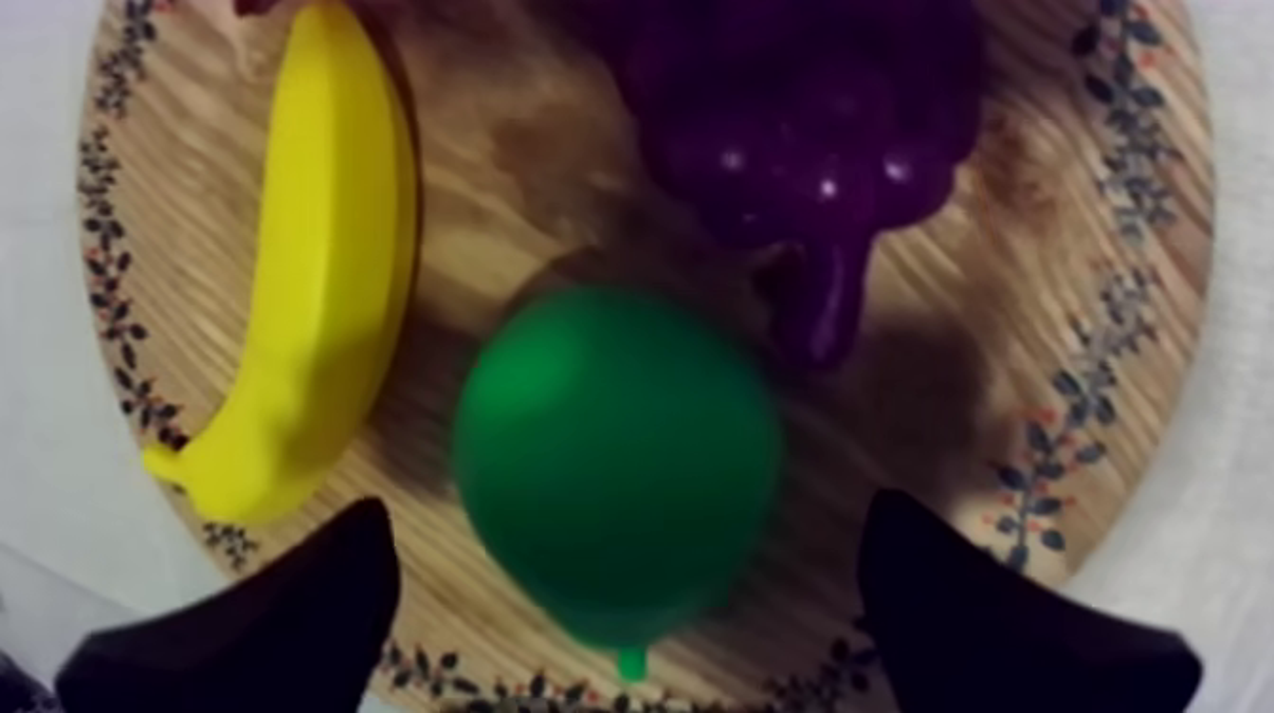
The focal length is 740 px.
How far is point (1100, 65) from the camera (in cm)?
12.1
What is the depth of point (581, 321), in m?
0.125
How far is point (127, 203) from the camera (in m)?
0.175
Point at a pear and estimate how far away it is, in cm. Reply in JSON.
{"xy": [617, 456], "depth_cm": 12.1}
